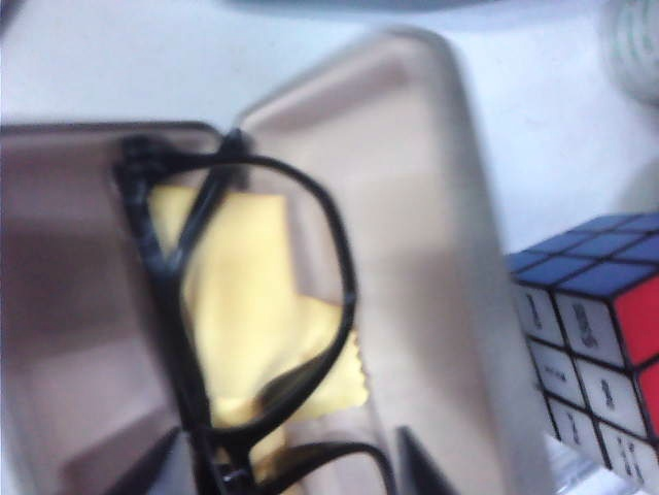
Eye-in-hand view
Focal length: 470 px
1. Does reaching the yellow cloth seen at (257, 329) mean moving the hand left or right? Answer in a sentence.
From the hand's current position, the yellow cloth seen at (257, 329) is to the left.
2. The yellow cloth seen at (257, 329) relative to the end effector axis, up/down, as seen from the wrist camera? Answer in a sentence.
Viewed through the wrist-mounted camera, the yellow cloth seen at (257, 329) is displaced vertically from the gripper's boresight by 0.2 centimeters up.
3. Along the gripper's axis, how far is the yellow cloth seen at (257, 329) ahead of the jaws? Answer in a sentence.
Moving straight along its axis, the tool tip reaches the level of the yellow cloth seen at (257, 329) after 2.7 centimeters.
